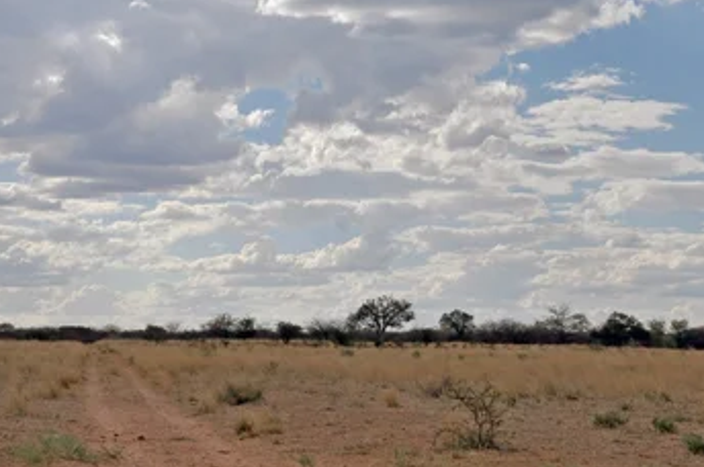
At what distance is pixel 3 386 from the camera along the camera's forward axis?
1395 inches

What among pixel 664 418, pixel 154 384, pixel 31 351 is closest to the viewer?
pixel 664 418

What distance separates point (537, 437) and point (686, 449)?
9.85ft

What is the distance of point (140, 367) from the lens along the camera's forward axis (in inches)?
2032

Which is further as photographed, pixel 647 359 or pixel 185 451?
pixel 647 359

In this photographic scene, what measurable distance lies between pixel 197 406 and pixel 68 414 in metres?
4.02

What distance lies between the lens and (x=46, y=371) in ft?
135

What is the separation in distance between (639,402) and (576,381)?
5.41 meters

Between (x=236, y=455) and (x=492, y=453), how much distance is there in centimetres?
448

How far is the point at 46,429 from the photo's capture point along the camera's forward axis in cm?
2323

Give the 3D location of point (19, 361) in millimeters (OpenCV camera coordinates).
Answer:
(-14403, 5535, 49039)

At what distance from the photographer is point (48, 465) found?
17.6 meters

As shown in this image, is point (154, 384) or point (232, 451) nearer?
point (232, 451)

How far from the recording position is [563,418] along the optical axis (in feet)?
85.3

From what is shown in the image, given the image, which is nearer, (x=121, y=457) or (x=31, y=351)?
(x=121, y=457)

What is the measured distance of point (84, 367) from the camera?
51.1 meters

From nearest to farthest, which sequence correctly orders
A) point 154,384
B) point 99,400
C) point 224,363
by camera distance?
point 99,400 < point 154,384 < point 224,363

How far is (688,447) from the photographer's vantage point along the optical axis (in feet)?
65.5

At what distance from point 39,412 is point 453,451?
11.7 metres

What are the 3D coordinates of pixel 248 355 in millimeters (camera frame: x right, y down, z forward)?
(-5457, 6441, 59510)

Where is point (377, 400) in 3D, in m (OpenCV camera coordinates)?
(0.72, 4.67, 31.40)

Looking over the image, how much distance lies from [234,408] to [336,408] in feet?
9.00

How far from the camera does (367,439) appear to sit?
21779mm
